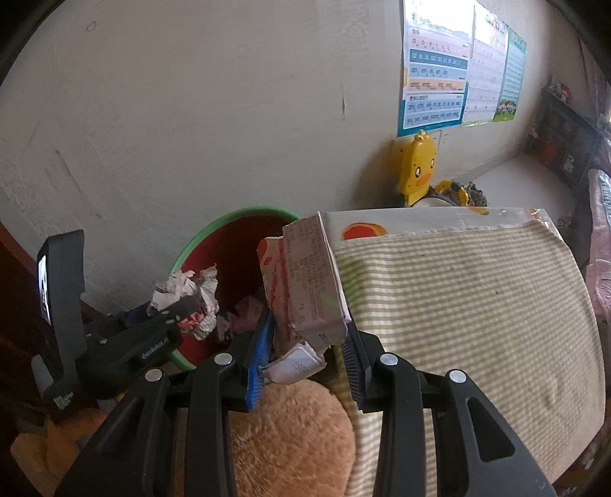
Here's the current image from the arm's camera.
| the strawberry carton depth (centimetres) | 11.3 |
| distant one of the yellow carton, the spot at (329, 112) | can't see any yellow carton |
